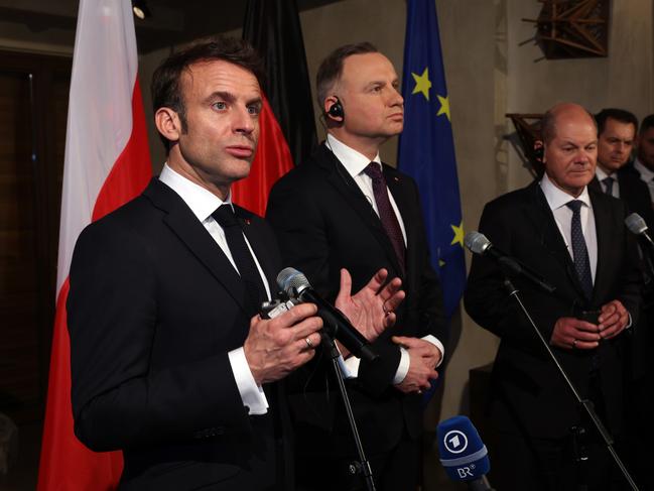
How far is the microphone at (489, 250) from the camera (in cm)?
208.7
